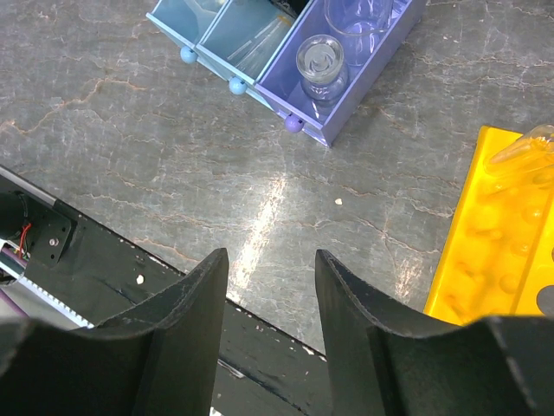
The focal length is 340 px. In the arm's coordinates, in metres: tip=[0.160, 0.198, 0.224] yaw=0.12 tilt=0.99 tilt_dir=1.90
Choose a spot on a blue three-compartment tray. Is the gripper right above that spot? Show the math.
Blue three-compartment tray: at (349, 100)
Spot straight below the gripper: (335, 246)
Gap right in the image ≈ 0.023 m
Gap up in the image ≈ 0.132 m
Image right, in the arm's axes = (cos(yaw), sin(yaw)) = (cos(0.12), sin(0.12)) = (0.993, 0.120)
Image up, in the arm's axes = (-sin(yaw), cos(yaw)) = (-0.120, 0.993)
Move = gap right × image right + gap up × image up = 0.023 × (0.993, 0.120) + 0.132 × (-0.120, 0.993) = (0.007, 0.134) m
New position = tip + move = (0.160, 0.198) + (0.007, 0.134) = (0.167, 0.332) m
Length of the move = √(0.007² + 0.134²) = 0.134 m
Lined up (within 0.02 m)? 0.134 ≥ 0.02, so no
